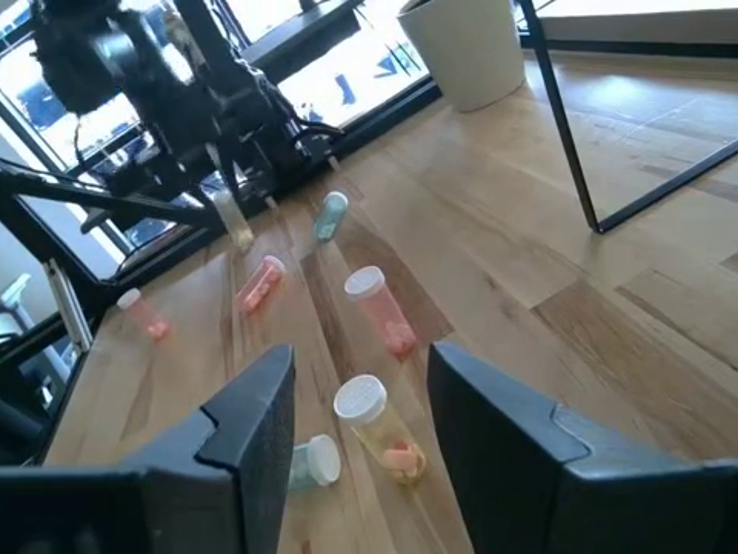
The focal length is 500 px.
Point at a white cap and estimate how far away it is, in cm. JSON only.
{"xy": [359, 402], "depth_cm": 25.0}
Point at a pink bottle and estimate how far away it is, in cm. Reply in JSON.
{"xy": [368, 291], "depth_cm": 32.2}
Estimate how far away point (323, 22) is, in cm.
101.8
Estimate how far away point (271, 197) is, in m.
0.752
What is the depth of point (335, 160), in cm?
74.3
